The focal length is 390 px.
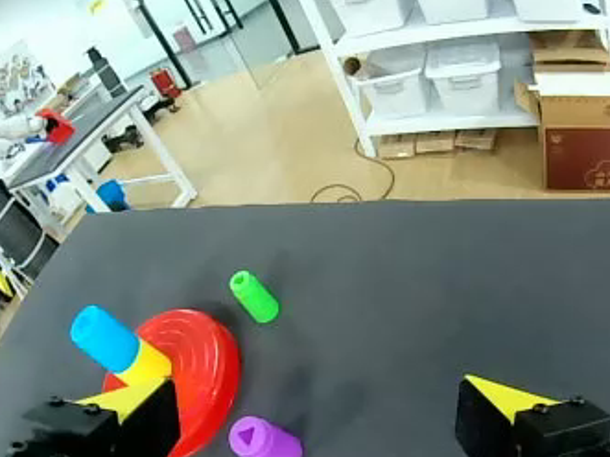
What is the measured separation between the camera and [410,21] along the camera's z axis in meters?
1.385

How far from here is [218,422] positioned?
1.017ft

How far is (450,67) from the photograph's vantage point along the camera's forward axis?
1.412m

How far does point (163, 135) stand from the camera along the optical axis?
340.1 cm

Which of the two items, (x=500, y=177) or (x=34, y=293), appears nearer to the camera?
(x=34, y=293)

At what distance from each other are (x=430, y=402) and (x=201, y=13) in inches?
180.84

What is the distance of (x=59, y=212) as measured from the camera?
105.99 inches

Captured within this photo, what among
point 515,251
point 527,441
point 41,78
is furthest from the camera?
point 41,78

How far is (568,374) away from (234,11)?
14.310ft

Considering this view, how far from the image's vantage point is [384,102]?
5.403 ft

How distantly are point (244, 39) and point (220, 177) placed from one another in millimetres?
2261

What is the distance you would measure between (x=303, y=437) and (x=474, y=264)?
21.1 centimetres

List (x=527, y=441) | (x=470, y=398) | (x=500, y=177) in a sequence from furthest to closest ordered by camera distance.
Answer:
(x=500, y=177) → (x=470, y=398) → (x=527, y=441)

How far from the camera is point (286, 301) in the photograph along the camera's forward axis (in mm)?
388

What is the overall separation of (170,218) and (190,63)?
4.174m

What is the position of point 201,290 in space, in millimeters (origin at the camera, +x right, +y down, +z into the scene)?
(-125, 73, 455)

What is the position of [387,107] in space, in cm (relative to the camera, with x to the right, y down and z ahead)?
(36.3, -54.2, 165.7)

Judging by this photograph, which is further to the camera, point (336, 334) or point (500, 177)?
point (500, 177)

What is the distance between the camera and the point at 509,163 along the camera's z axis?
140.2 centimetres

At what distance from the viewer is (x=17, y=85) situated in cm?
344.1

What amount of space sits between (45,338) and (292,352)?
0.486m

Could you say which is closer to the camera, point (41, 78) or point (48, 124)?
point (48, 124)

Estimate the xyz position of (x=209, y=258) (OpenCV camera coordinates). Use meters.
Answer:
(-0.124, 0.038, 0.493)
